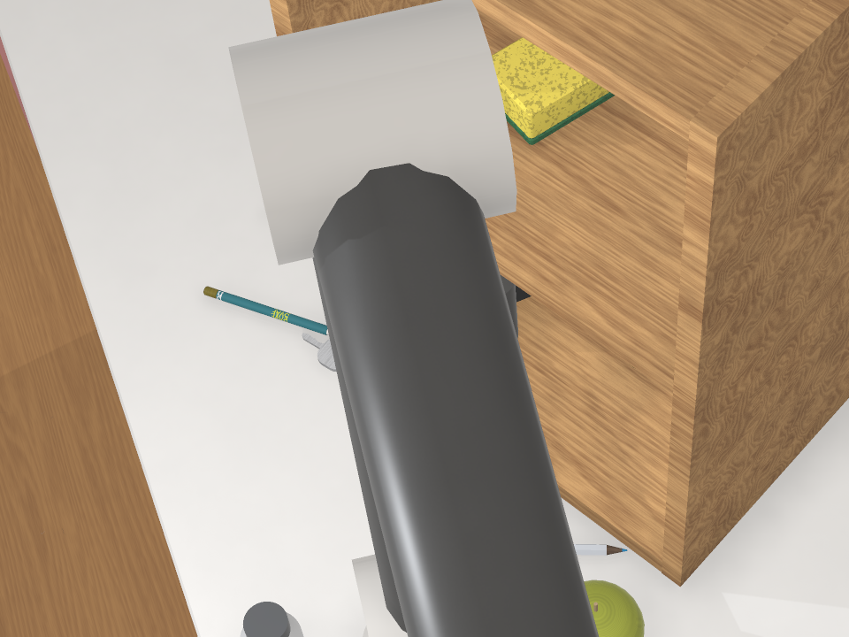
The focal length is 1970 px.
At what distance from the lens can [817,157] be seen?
1.09 m

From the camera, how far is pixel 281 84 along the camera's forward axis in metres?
0.77

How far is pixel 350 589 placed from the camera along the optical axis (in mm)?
1407

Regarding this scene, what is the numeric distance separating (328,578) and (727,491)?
29.3 centimetres

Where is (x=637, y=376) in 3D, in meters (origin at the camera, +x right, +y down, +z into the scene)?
(0.159, 0.043, 1.466)

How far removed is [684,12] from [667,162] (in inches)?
10.42

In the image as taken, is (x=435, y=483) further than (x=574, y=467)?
No

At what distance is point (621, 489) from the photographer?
1.42 metres

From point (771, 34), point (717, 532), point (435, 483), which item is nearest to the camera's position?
point (435, 483)

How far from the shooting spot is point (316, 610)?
1.40 m

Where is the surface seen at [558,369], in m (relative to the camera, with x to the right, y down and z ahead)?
(0.100, 0.038, 1.474)

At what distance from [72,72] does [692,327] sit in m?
0.77

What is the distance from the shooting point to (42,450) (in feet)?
7.60

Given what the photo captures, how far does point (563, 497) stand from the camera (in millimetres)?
1431

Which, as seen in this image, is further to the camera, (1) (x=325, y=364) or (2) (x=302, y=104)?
(1) (x=325, y=364)

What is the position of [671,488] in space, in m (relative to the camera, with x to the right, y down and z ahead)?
(0.161, 0.111, 1.284)

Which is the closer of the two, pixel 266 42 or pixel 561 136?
pixel 266 42

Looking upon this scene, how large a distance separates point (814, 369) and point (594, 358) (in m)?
0.19

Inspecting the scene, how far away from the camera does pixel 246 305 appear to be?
1539 mm

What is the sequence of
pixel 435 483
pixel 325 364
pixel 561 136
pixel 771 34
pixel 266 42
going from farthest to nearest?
pixel 325 364 → pixel 561 136 → pixel 771 34 → pixel 266 42 → pixel 435 483

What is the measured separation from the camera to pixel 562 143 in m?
1.28

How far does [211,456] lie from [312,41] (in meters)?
0.73

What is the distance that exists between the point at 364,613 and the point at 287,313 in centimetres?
35.3
